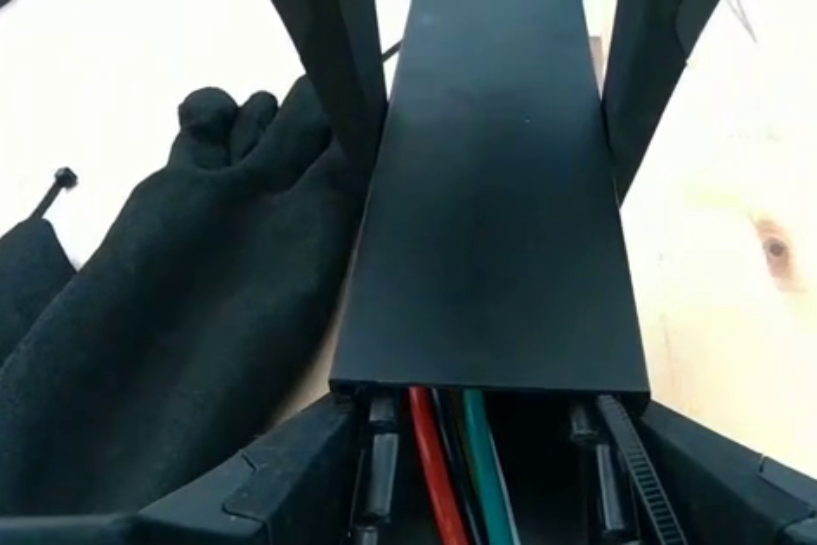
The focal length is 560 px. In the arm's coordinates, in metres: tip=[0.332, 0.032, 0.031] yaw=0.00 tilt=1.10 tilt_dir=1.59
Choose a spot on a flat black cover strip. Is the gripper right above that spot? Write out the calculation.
Flat black cover strip: pixel (496, 207)
Going straight down, the gripper lands at: (490, 416)
Error right in the picture ≈ 0.004 m
Error up in the picture ≈ 0.035 m
Picture right, in the arm's axes = (cos(yaw), sin(yaw)) = (cos(0.00), sin(0.00)) = (1.000, 0.000)
Picture up, in the arm's axes = (-sin(yaw), cos(yaw)) = (0.000, 1.000)
Move = error right × picture right + error up × picture up = 0.004 × (1.000, 0.000) + 0.035 × (0.000, 1.000) = (0.004, 0.035) m
Target = tip + move = (0.332, 0.032) + (0.004, 0.035) = (0.336, 0.067) m
Distance to move = √(0.004² + 0.035²) = 0.035 m
Lined up (within 0.02 m)? 0.035 ≥ 0.02, so no
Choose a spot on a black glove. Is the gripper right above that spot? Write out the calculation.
Black glove: pixel (139, 348)
Going straight down, the gripper lands at: (490, 416)
Error right in the picture ≈ -0.090 m
Error up in the picture ≈ 0.035 m
Picture right, in the arm's axes = (cos(yaw), sin(yaw)) = (cos(0.00), sin(0.00)) = (1.000, 0.000)
Picture up, in the arm's axes = (-sin(yaw), cos(yaw)) = (0.000, 1.000)
Move = error right × picture right + error up × picture up = -0.090 × (1.000, 0.000) + 0.035 × (0.000, 1.000) = (-0.090, 0.035) m
Target = tip + move = (0.332, 0.032) + (-0.090, 0.035) = (0.242, 0.067) m
Distance to move = √((-0.090)² + 0.035²) = 0.097 m
Lined up (within 0.02 m)? 0.097 ≥ 0.02, so no
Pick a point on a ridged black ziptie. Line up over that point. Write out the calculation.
Ridged black ziptie: pixel (654, 497)
Going straight down, the gripper lands at: (490, 416)
Error right in the picture ≈ 0.023 m
Error up in the picture ≈ -0.024 m
Picture right, in the arm's axes = (cos(yaw), sin(yaw)) = (cos(0.00), sin(0.00)) = (1.000, 0.000)
Picture up, in the arm's axes = (-sin(yaw), cos(yaw)) = (0.000, 1.000)
Move = error right × picture right + error up × picture up = 0.023 × (1.000, 0.000) + (-0.024) × (0.000, 1.000) = (0.023, -0.024) m
Target = tip + move = (0.332, 0.032) + (0.023, -0.024) = (0.355, 0.008) m
Distance to move = √(0.023² + (-0.024)²) = 0.033 m
Lined up before moving (within 0.02 m)? 0.033 ≥ 0.02, so no
